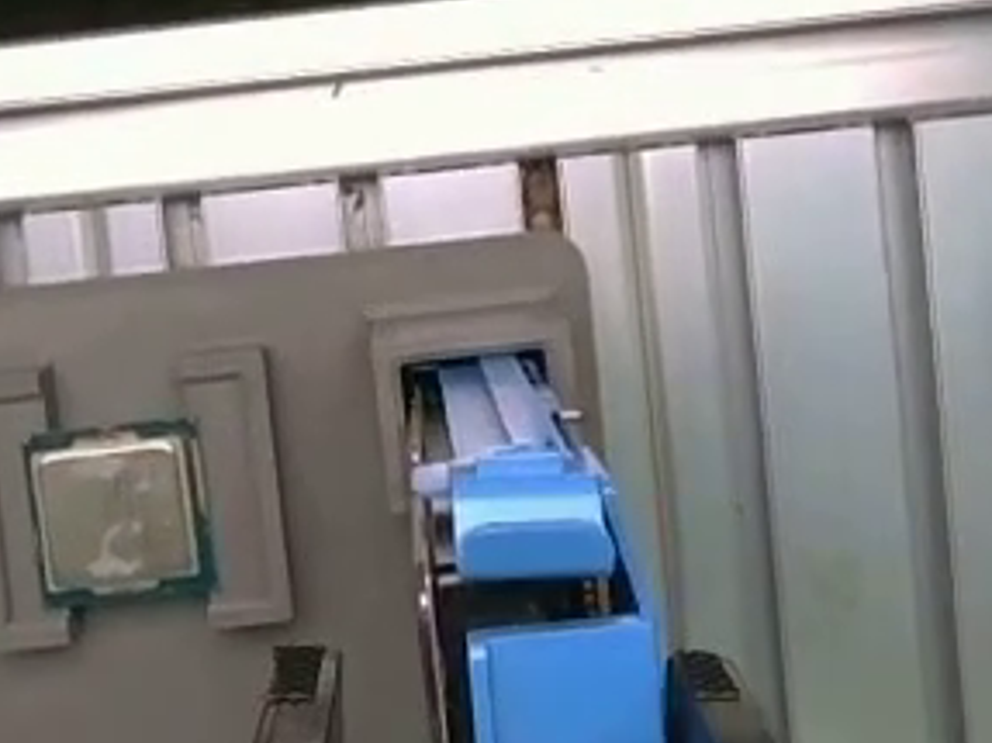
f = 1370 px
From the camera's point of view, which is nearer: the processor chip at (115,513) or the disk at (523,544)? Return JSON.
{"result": "disk"}
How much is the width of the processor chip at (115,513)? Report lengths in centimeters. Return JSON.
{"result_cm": 3.6}
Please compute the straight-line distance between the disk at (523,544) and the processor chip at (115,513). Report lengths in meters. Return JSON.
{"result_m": 0.153}
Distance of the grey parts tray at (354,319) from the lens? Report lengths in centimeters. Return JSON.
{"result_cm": 29.7}
